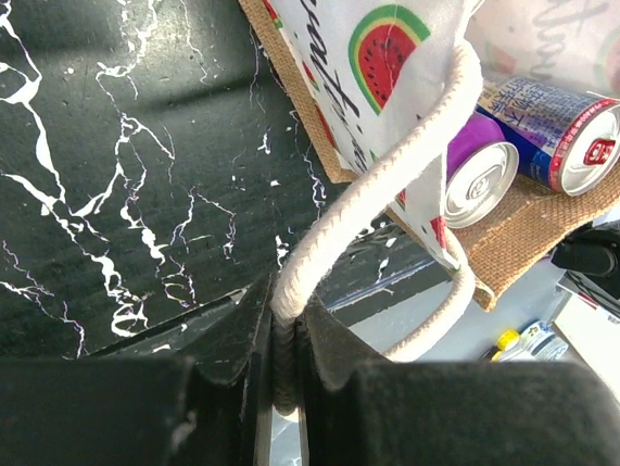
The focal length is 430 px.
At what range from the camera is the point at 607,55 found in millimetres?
228

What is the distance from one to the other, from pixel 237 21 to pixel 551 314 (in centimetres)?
94.0

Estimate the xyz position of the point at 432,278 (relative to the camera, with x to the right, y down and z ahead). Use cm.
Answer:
(15.1, 5.6, 53.3)

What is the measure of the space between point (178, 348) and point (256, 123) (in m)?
0.218

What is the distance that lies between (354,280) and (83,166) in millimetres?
294

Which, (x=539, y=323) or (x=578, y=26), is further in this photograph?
(x=539, y=323)

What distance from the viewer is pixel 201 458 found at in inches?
1.54

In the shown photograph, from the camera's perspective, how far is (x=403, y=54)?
13.1 cm

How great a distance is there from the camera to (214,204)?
29.5cm

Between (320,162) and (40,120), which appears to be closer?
(40,120)

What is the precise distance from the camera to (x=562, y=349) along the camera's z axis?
91.7cm

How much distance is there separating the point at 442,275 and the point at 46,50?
478mm

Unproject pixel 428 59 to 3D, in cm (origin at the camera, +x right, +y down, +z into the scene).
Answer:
(3.3, -4.9, 12.0)

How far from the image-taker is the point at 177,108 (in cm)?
23.9

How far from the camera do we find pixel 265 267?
0.364 metres

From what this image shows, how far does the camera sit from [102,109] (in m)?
0.219

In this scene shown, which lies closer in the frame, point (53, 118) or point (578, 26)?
point (53, 118)

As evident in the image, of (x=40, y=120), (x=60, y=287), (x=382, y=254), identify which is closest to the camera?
(x=40, y=120)

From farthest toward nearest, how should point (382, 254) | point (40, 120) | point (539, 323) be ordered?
point (539, 323), point (382, 254), point (40, 120)

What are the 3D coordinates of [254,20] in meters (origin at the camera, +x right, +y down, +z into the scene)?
(-0.030, -0.116, 0.228)

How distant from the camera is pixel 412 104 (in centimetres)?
14.1

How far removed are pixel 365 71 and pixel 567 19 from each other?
0.490 ft

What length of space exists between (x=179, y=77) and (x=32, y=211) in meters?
0.113
